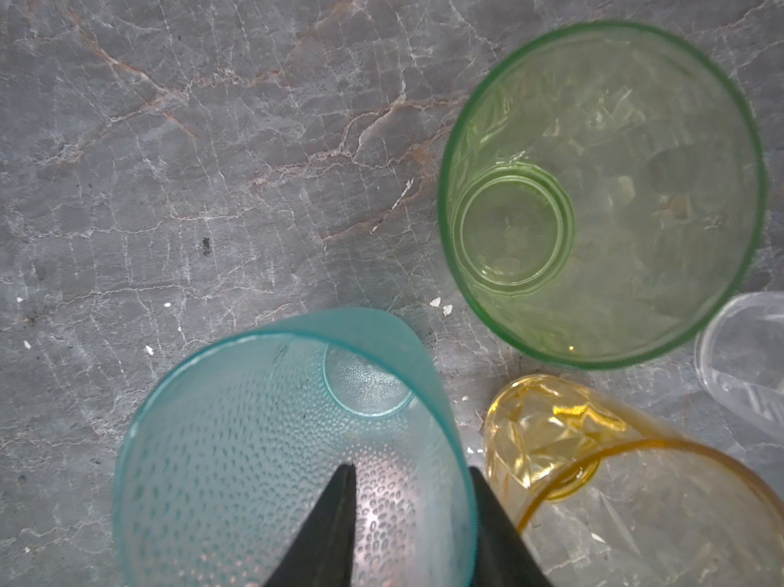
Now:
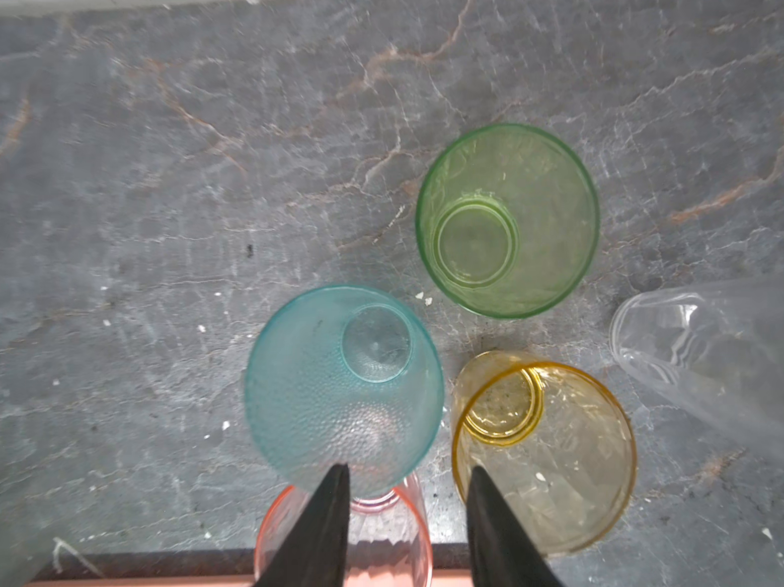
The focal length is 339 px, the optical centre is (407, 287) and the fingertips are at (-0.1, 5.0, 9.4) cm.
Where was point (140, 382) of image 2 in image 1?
[75, 419]
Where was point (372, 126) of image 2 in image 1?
[365, 67]
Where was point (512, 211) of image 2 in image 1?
[565, 183]
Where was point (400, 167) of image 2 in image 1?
[406, 125]
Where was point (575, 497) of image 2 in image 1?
out of view
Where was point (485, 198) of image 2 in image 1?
[526, 166]
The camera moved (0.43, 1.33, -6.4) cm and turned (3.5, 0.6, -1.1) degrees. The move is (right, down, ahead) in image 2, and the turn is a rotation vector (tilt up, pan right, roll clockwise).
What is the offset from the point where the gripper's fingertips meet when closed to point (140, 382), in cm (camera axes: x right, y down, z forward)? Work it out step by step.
Same point in image 1: (75, 419)
Lens distortion: small
Corrected for the turn = (75, 419) rotated by (-3.5, -0.6, 1.1) degrees = (56, 438)
Shift in x = 56 - 140 = -84 px
Pixels from centre = 56 - 407 = -351 px
Depth = (focal length * move right - pixels from centre * move ahead) / shift = (339 * 0.43 - (-351) * (-6.4)) / (-84) = (145.77 - 2246.4) / (-84) = -2100.63 / (-84) = 25.0 cm
Right of the camera ~ -19.7 cm
Down from the camera ~ 6.5 cm
From the fingertips = (right, down, depth) - fingertips = (-19.7, 6.5, 25.0) - (-0.1, 5.0, 9.4) = (-19.6, 1.5, 15.6) cm
Would closing now pinch that exact spot? no
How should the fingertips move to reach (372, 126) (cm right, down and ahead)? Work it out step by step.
Same point in image 1: (365, 67)
Lens distortion: small
Corrected for the turn = (365, 67) rotated by (-3.5, -0.6, 1.1) degrees = (367, 94)
Shift in y = 94 - 126 = -32 px
Pixels from centre = 94 - 287 = -193 px
Depth = (focal length * move down - pixels from centre * move ahead) / shift = (339 * 1.33 - (-193) * (-6.4)) / (-32) = (450.87 - 1235.2) / (-32) = -784.33 / (-32) = 24.5 cm
Right of the camera ~ -2.6 cm
Down from the camera ~ -11.0 cm
From the fingertips = (right, down, depth) - fingertips = (-2.6, -11.0, 24.5) - (-0.1, 5.0, 9.4) = (-2.5, -16.0, 15.1) cm
Would closing now pinch that exact spot? no
